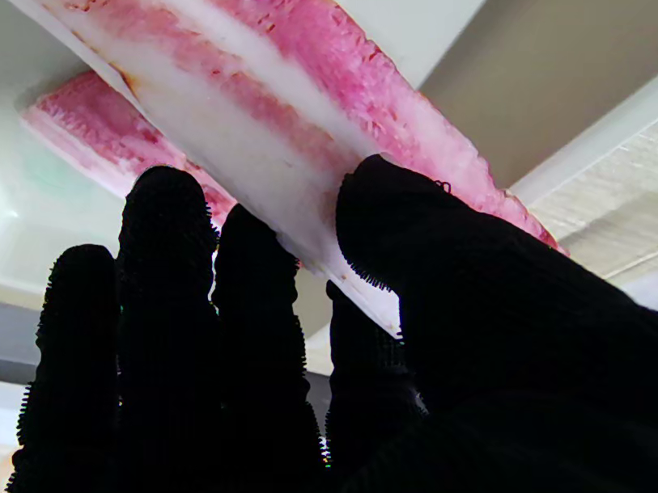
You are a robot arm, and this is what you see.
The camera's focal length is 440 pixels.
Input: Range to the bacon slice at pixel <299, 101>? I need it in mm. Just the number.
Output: 102
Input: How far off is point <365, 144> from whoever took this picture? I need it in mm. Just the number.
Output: 107
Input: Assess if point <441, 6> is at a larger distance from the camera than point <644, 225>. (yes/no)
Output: no
